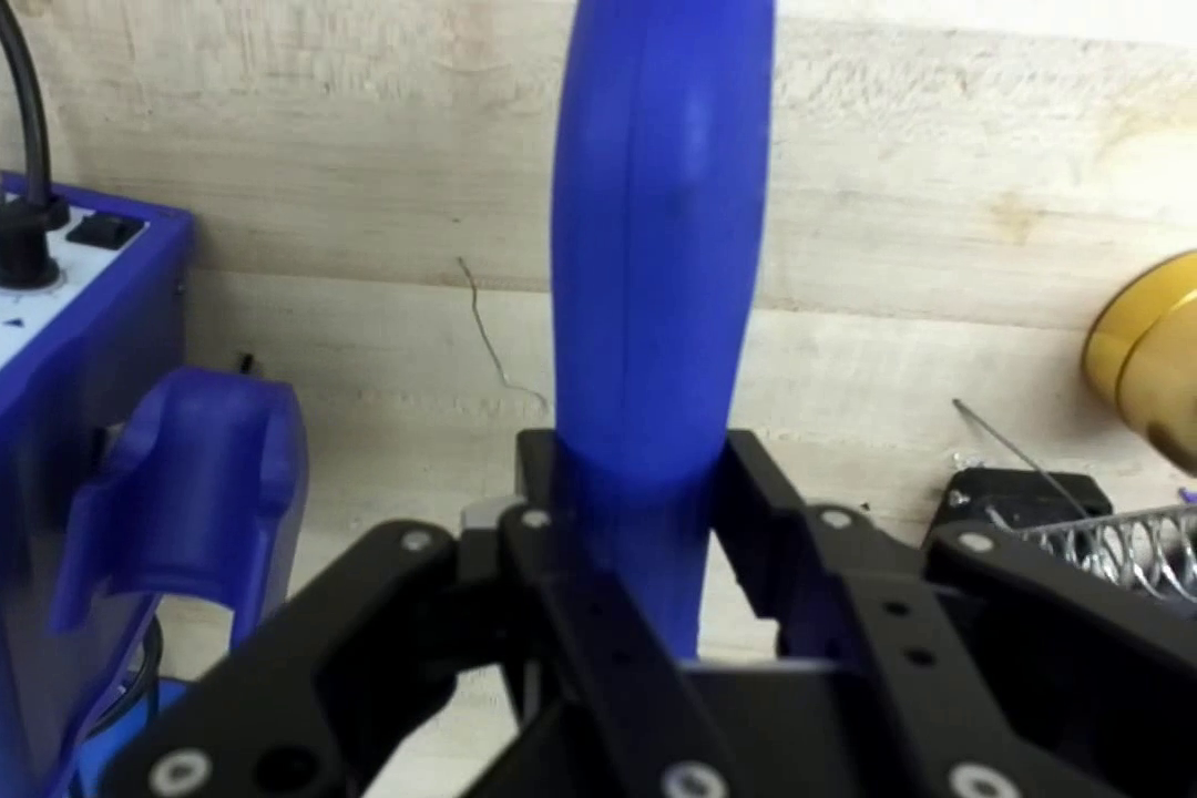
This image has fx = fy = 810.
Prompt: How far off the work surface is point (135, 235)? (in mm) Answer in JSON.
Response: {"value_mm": 26}

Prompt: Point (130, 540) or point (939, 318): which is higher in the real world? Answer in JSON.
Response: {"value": "point (130, 540)"}

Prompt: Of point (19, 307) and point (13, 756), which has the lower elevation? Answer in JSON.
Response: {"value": "point (19, 307)"}

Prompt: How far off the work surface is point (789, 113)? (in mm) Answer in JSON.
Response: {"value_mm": 0}

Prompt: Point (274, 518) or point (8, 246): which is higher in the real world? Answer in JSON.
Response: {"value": "point (274, 518)"}

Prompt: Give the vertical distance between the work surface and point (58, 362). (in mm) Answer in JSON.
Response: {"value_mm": 96}

